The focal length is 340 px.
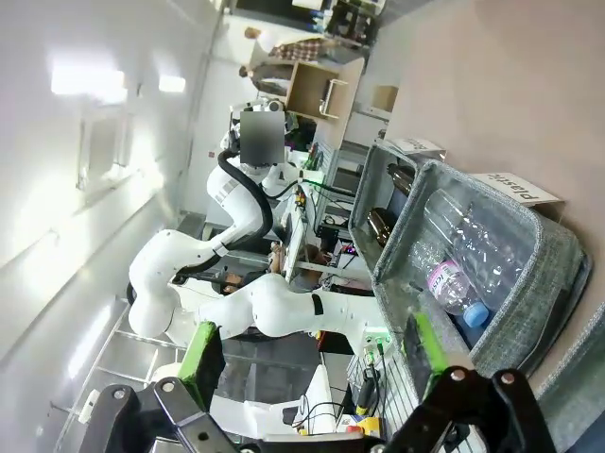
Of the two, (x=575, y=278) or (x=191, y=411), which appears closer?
(x=191, y=411)

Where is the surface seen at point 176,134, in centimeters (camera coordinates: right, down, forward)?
(-179.5, -141.0, 455.8)

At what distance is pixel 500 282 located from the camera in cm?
32.9

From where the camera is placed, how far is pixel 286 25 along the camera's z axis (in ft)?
15.331

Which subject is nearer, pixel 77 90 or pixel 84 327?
pixel 77 90

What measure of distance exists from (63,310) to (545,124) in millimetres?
3786

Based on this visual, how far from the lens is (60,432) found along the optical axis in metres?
2.404

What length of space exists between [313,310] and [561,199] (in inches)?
27.80

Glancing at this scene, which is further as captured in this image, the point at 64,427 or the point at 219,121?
the point at 219,121

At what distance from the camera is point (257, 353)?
4.255m

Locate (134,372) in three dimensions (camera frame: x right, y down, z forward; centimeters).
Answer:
(-189.1, 157.3, 335.7)

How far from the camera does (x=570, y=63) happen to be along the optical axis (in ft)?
0.940

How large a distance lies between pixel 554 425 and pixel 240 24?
5.656 metres

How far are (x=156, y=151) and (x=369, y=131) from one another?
9.321ft

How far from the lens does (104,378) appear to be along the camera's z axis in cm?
312.2

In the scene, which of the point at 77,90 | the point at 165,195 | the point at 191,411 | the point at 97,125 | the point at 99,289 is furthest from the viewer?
the point at 165,195

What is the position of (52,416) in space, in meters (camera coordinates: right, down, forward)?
(-2.543, 1.871, 2.474)

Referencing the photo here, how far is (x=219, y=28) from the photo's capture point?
4.573m

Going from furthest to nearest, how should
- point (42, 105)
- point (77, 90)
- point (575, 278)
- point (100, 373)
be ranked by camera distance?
point (100, 373)
point (77, 90)
point (42, 105)
point (575, 278)

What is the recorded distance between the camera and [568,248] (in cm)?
24.5

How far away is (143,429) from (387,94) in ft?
8.563

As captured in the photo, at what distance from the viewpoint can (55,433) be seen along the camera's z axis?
2360 mm

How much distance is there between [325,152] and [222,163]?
1759mm
